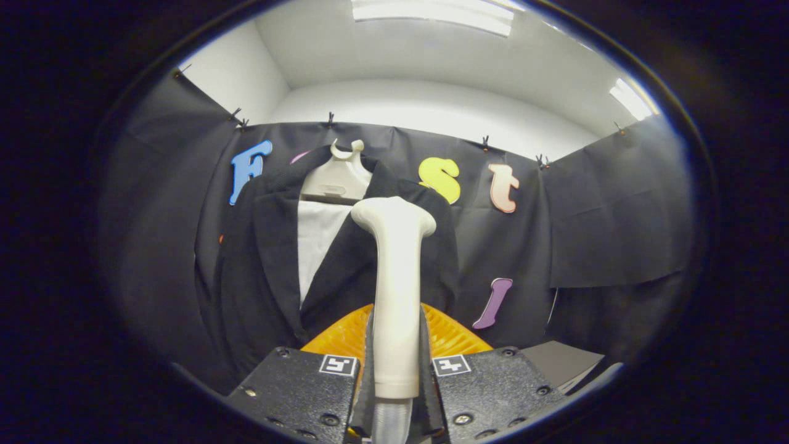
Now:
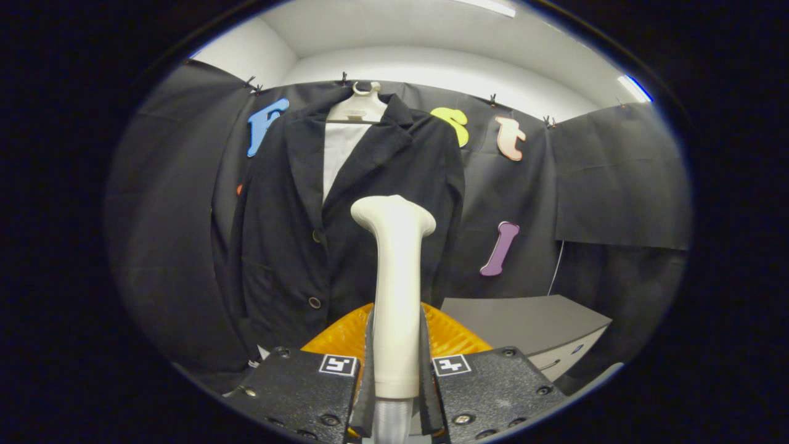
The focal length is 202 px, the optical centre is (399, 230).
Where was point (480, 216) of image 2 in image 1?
[473, 277]
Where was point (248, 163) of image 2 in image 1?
[229, 212]
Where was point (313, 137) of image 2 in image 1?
[284, 223]
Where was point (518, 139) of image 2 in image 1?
[511, 188]
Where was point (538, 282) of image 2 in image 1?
[531, 331]
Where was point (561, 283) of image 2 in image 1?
[554, 330]
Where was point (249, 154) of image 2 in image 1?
[230, 202]
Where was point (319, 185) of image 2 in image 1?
[295, 286]
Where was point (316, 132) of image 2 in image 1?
[287, 216]
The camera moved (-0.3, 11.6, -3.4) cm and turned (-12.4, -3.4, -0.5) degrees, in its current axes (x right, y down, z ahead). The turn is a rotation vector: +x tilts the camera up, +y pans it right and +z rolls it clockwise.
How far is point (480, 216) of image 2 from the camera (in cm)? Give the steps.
Same point in image 1: (473, 277)
Lens distortion: too large to triangulate
Depth ≈ 80.8 cm
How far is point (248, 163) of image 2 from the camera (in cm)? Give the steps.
Same point in image 1: (229, 212)
Lens distortion: too large to triangulate
Depth ≈ 72.1 cm
